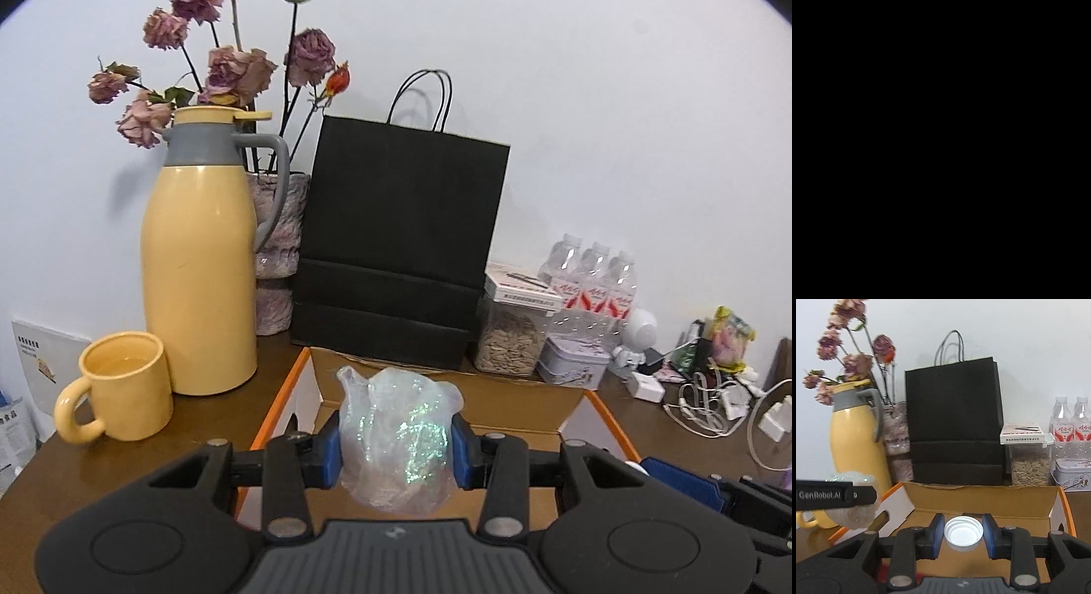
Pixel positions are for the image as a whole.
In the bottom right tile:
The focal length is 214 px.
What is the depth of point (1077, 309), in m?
0.426
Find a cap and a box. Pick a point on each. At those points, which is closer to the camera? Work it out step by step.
Cap: at (964, 532), depth ≈ 12.4 cm
Box: at (979, 501), depth ≈ 41.6 cm
Comparison: 12.4 < 41.6
Answer: cap
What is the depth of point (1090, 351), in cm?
46.5
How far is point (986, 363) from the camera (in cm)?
45.2
